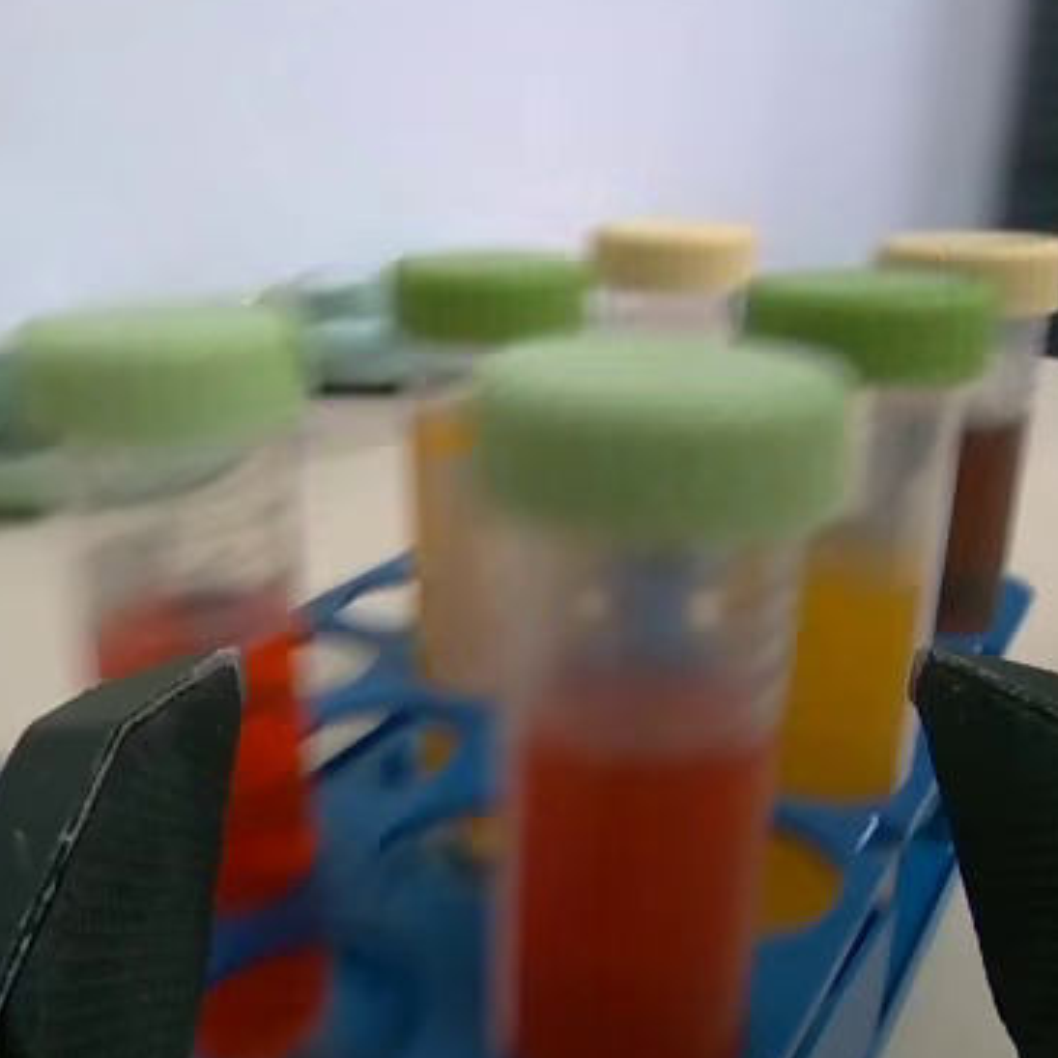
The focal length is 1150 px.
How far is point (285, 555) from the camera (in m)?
0.147
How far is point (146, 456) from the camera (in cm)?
12.8
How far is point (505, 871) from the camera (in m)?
0.122
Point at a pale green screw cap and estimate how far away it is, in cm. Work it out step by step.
Location: (178, 375)
Edges: (20, 384), (301, 370)
Span in pixels = sqrt((301 - 20)^2 + (384 - 370)^2) = 281 px
Actual span: about 3.1 cm
Distance = focal length * actual span / span in pixels = 1150 * 3.1 / 281 = 12.7 cm
